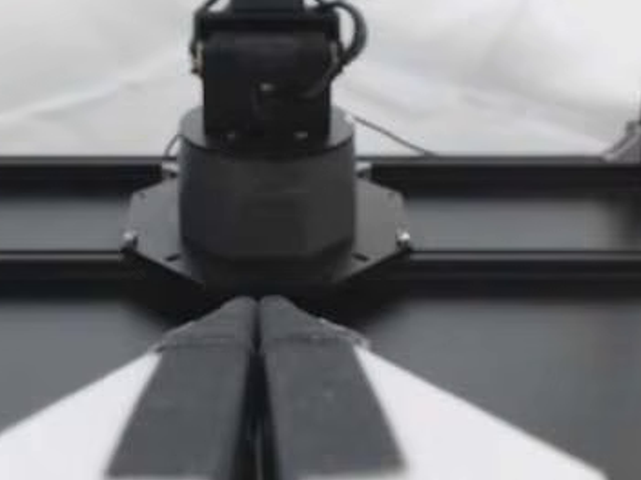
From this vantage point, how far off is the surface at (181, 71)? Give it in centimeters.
~101.2 centimeters
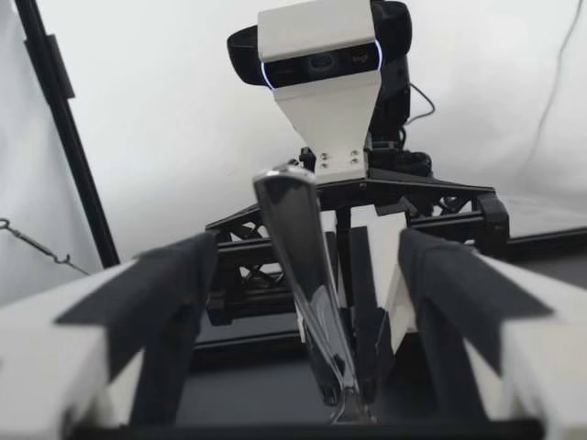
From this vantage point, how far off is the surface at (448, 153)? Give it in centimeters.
~87.6 centimeters
